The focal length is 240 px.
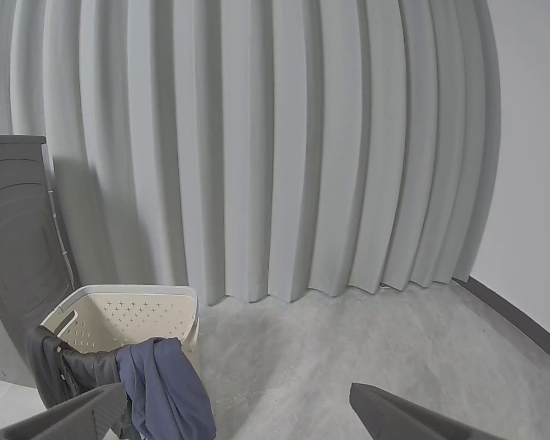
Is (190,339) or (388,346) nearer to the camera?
(190,339)

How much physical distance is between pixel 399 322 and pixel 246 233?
2.722ft

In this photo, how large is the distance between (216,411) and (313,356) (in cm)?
41.2

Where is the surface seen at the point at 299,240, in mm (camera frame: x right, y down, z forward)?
(106, 89, 1067)

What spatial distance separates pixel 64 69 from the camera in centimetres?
70.8

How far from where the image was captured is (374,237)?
118.9cm

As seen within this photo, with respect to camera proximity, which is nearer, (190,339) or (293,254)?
(190,339)

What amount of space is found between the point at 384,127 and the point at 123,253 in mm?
1302

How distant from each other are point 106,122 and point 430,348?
161.6 cm

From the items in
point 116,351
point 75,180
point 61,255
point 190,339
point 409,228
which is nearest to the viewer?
point 116,351

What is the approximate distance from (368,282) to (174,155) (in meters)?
1.12

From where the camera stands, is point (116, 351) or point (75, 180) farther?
point (75, 180)

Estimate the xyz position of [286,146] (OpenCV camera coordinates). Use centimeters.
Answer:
(5.0, -30.1, 100.6)

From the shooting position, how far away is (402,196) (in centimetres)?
117.7

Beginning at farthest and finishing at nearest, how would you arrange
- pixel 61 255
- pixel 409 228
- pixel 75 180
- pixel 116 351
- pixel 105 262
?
pixel 409 228, pixel 105 262, pixel 75 180, pixel 61 255, pixel 116 351

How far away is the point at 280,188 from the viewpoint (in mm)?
1053

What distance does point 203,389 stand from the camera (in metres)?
0.40

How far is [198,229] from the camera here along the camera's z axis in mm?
978

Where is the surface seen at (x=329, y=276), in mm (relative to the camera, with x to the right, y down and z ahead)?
(278, 274, 1191)

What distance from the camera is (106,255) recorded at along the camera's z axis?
97.6 cm

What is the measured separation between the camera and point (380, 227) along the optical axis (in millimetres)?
1168

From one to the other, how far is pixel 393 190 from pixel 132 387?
3.992 ft

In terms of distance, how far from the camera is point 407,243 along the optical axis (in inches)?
48.48
